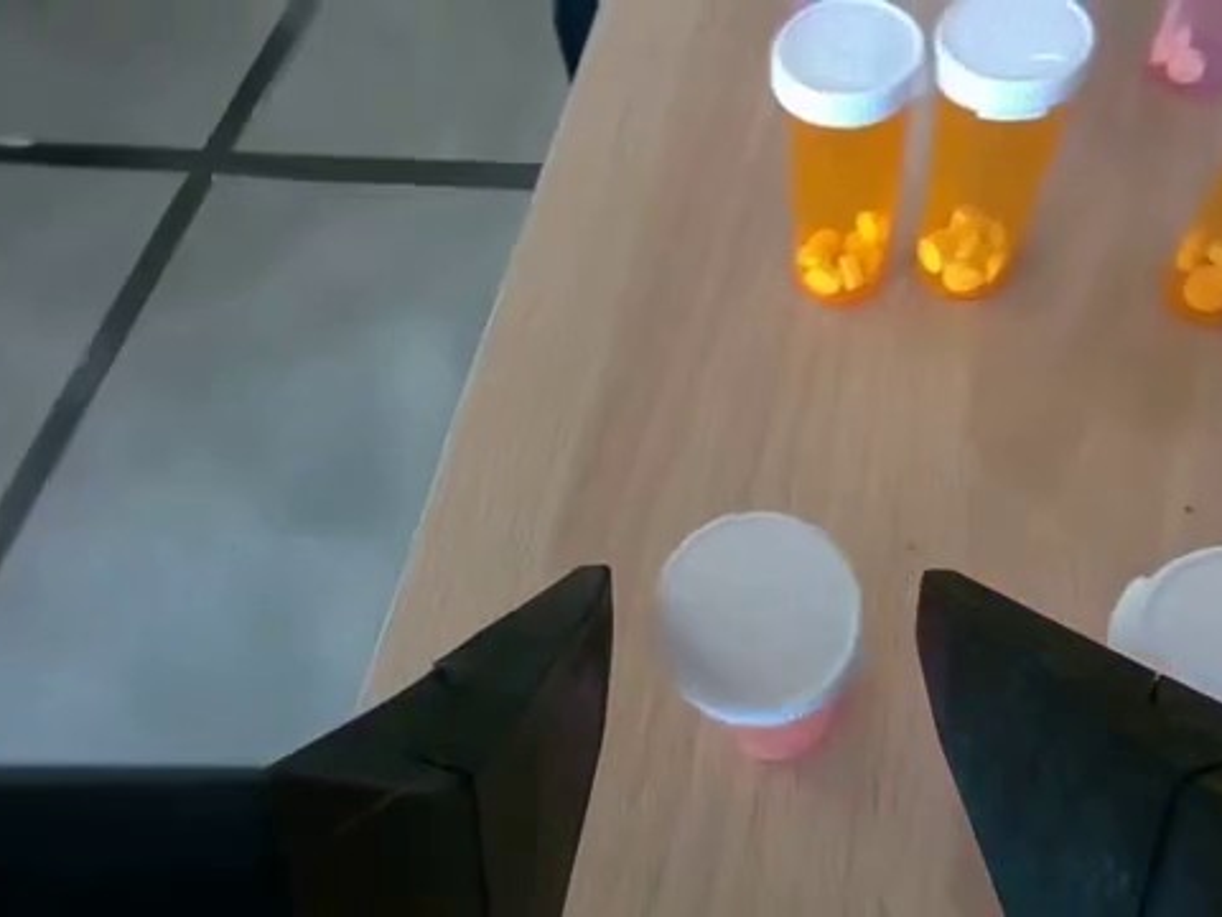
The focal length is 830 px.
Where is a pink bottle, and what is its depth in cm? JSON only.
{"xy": [1213, 36], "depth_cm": 20.4}
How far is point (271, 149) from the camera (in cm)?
170.2
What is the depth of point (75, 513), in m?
1.36
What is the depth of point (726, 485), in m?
0.17
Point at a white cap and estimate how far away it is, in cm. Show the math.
Location: (849, 47)
Opposite edges: (772, 63), (922, 63)
Apparent size = 922 - 772 = 150 px
True size ~ 2.6 cm
Depth = focal length * true size / apparent size = 830 * 2.6 / 150 = 14.4 cm
